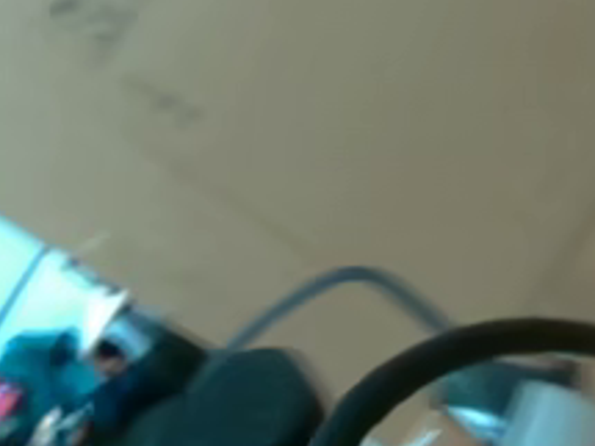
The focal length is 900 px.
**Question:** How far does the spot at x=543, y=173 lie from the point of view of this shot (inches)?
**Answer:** 37.6 in

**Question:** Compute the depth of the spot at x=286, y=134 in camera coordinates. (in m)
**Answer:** 0.900 m

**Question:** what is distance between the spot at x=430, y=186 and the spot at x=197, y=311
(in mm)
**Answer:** 275 mm

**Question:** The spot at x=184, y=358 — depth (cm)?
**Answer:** 295.6 cm

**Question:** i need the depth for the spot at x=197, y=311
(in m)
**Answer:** 0.941 m

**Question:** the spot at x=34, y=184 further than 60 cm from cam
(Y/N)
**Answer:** Y

